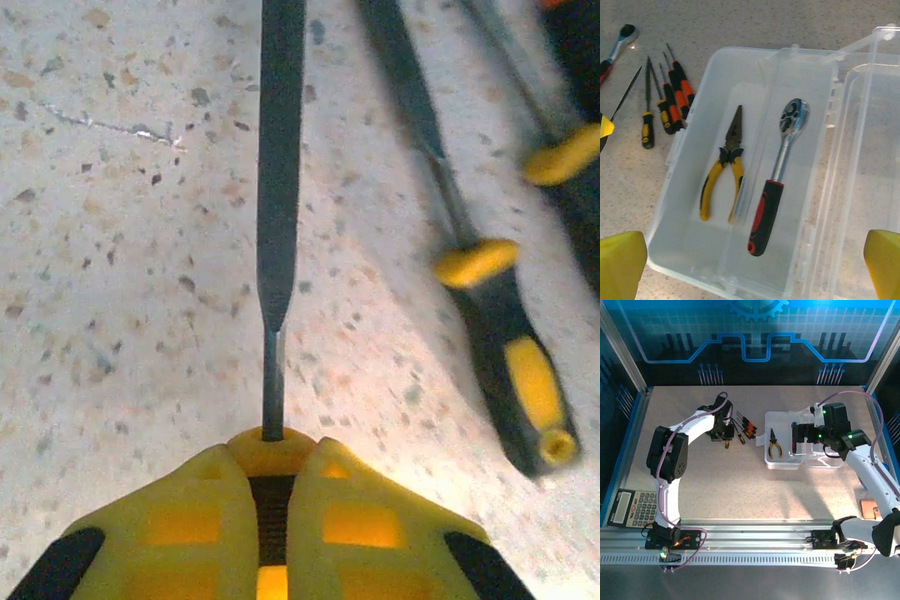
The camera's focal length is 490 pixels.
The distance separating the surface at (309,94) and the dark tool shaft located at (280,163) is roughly 2.4 cm.
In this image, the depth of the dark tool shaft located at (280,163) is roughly 8.4 cm.
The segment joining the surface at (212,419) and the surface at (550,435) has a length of 7.7 cm.
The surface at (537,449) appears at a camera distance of 11.4 cm.
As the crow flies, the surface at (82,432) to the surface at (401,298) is 7.8 cm.
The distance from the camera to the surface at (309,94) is 9.9 cm.
